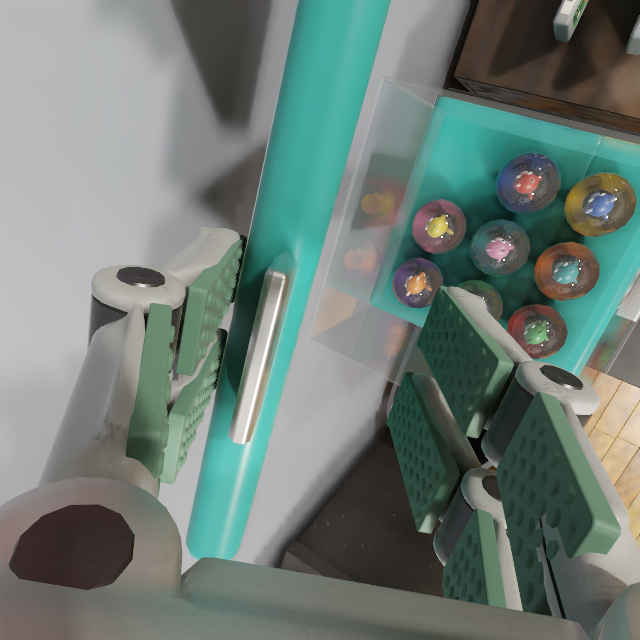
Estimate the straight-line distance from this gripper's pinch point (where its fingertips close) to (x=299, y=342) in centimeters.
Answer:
42.2

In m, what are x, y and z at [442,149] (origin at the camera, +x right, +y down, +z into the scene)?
(0.106, -0.148, 0.403)

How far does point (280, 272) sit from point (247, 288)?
0.072 feet

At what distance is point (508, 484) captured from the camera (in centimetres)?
8.4

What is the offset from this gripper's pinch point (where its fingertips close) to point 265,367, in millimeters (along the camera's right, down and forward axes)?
(-14, 0, -16)

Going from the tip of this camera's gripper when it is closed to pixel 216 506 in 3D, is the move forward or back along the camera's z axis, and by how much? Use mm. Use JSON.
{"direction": "forward", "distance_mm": 22}

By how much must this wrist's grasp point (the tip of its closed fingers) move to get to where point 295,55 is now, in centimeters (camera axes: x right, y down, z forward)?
(-0.6, -6.9, -2.7)

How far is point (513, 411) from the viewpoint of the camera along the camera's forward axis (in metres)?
0.093

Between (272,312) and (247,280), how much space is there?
2.0 centimetres

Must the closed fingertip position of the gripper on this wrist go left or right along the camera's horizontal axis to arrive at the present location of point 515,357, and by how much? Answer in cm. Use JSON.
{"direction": "right", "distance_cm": 4.2}

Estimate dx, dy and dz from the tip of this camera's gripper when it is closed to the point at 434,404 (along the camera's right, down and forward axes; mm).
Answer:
(31, 12, 3)

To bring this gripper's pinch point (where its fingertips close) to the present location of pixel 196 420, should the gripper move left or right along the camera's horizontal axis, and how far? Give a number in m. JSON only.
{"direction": "left", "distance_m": 0.033}

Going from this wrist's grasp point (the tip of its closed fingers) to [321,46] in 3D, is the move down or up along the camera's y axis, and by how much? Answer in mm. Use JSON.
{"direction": "up", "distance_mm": 70}

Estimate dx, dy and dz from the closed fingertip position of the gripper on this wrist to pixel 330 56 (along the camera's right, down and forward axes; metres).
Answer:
(0.001, -0.068, -0.029)

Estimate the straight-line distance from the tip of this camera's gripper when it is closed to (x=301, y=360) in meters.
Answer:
0.454

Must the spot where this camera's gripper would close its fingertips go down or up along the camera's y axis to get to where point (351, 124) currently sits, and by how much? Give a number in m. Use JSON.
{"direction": "up", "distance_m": 0.057}

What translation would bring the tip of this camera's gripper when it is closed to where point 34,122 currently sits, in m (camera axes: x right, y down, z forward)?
(-0.121, -0.095, 0.068)

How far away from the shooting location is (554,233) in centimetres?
37.8

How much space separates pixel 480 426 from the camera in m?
0.102

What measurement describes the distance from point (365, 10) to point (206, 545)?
0.161 meters
